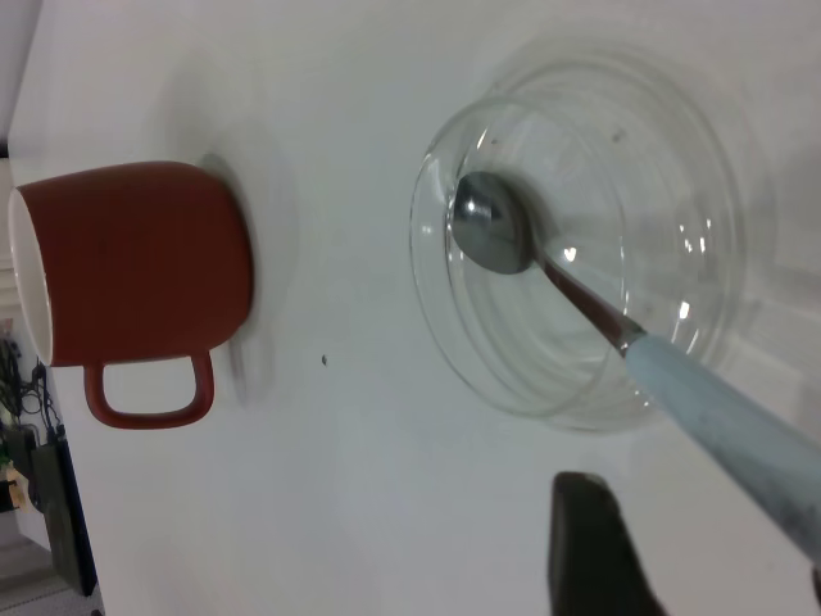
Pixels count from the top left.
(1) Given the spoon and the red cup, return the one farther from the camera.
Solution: the red cup
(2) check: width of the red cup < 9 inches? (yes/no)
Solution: yes
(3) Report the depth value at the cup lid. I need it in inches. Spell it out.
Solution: eight inches
